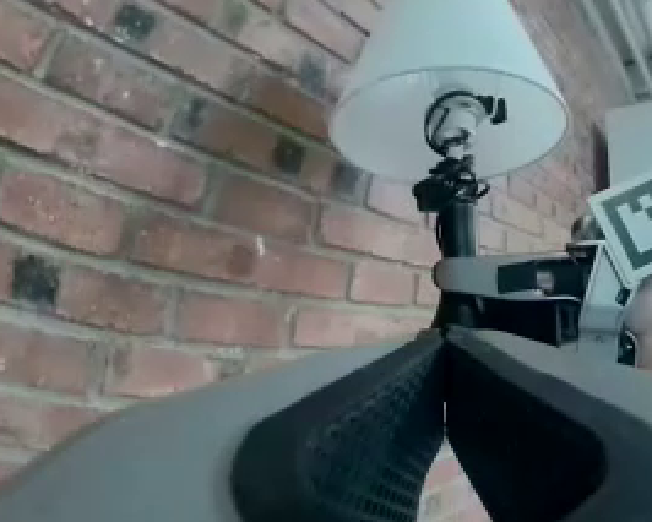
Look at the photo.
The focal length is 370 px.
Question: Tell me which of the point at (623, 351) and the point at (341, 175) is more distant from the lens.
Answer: point at (341, 175)

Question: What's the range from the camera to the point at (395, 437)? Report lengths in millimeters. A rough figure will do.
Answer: 91

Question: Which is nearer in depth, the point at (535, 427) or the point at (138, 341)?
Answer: point at (535, 427)

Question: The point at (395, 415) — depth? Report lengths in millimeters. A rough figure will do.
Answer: 90

